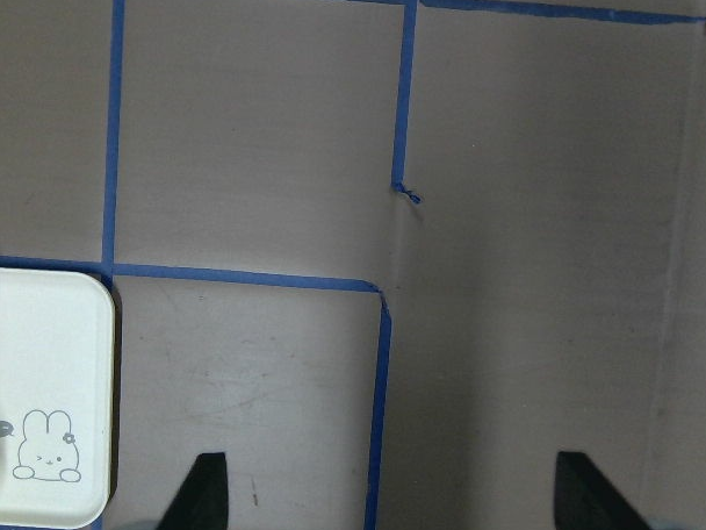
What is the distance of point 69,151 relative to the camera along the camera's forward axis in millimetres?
455

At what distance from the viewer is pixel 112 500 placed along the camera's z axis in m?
0.47

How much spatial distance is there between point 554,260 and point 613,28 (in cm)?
20.0

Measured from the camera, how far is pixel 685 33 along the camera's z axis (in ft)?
1.48

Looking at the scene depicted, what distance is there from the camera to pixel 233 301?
1.519 feet

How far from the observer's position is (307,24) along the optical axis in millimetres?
449

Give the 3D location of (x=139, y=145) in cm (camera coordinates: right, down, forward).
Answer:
(-17.9, -10.0, 45.5)

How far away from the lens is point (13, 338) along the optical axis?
46.3 centimetres

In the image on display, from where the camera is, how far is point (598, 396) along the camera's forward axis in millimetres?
469

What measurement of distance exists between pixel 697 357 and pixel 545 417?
143 millimetres

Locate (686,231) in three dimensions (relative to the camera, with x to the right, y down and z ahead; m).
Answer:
(0.287, -0.028, 0.461)

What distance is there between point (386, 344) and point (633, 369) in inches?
8.54

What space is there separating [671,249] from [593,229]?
70mm

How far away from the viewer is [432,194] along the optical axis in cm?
45.8

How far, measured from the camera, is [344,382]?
46.8 centimetres

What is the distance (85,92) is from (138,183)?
0.284 feet

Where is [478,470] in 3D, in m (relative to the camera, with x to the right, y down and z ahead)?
(0.111, 0.181, 0.473)

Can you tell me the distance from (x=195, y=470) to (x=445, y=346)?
1.162 feet
